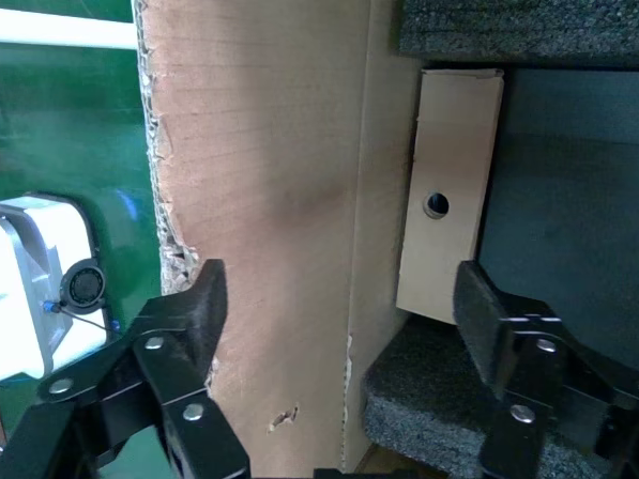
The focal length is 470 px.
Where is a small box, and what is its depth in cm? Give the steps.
Location: (451, 182)
Endpoints: (434, 319), (463, 70)
Size in the image = √((463 − 434)² + (319 − 70)²) = 251 px
Physical size ≈ 18.0 cm
Depth = focal length × physical size / size in the image = 470 × 18.0 / 251 = 33.7 cm
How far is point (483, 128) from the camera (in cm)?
29.1
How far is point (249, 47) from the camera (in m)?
0.170
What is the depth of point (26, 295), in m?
1.551
